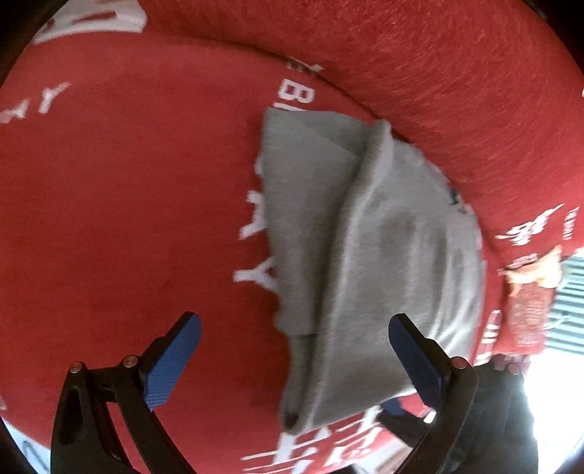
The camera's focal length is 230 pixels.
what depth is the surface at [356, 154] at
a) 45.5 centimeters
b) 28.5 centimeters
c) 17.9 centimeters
c) 17.9 centimeters
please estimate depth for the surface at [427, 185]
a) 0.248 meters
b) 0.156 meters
a) 0.248 meters
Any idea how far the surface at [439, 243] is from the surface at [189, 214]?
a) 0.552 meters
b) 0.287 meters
b) 0.287 meters
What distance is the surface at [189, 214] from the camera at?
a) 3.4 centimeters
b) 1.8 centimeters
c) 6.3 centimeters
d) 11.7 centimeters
d) 11.7 centimeters
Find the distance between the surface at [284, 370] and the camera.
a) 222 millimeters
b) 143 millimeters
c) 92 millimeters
b) 143 millimeters
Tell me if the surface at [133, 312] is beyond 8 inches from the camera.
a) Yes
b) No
b) No
